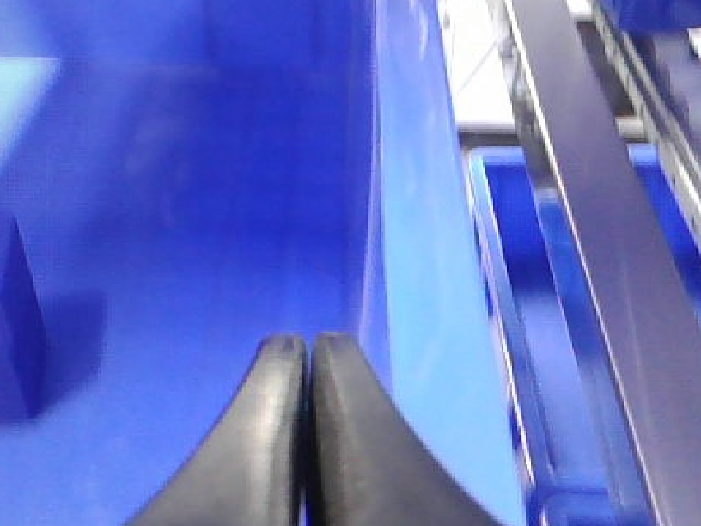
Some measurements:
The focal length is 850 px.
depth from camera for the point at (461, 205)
18.0 centimeters from the camera.
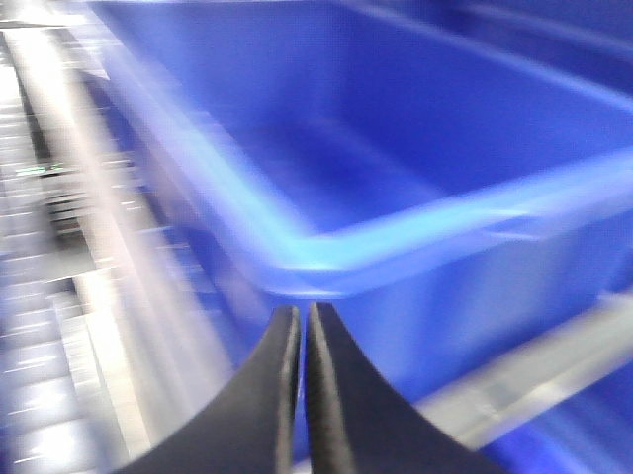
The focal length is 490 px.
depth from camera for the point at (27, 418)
31.4 centimeters from the camera.
